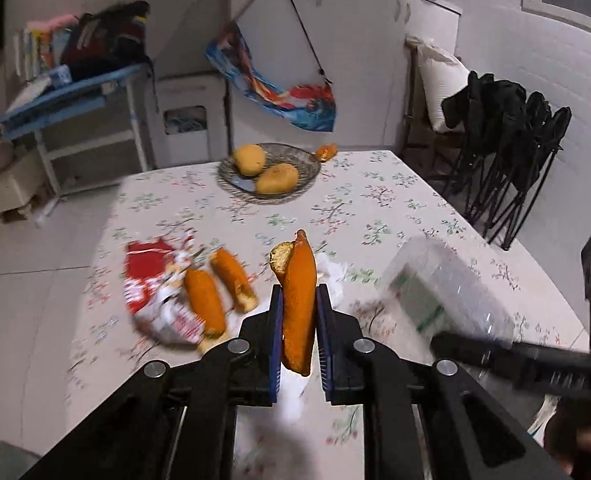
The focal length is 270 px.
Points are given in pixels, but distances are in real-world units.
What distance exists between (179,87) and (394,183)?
0.960 m

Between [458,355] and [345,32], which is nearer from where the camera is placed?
[458,355]

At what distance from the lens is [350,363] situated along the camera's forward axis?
0.072 metres

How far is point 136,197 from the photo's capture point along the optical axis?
338 millimetres

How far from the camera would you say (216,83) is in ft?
3.124

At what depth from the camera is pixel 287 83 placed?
1020 millimetres

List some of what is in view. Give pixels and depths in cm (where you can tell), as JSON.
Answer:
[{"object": "bowl", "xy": [301, 160], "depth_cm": 41.2}, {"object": "red wrapper", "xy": [156, 287]}, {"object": "table", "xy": [386, 203], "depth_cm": 36.2}]

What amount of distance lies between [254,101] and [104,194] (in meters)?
0.843

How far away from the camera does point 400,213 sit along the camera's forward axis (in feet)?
1.130

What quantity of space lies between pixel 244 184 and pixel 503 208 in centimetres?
115.0

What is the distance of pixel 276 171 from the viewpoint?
35.1 centimetres

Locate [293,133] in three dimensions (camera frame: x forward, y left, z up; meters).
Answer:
(1.193, 0.009, 0.492)

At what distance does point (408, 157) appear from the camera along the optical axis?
129.5 cm

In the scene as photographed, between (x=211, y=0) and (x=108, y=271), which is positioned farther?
(x=211, y=0)

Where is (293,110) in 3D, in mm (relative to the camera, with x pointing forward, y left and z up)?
(1057, 8, 540)

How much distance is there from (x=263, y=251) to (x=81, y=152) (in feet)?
4.745

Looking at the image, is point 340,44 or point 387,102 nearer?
point 340,44

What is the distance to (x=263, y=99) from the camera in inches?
39.33
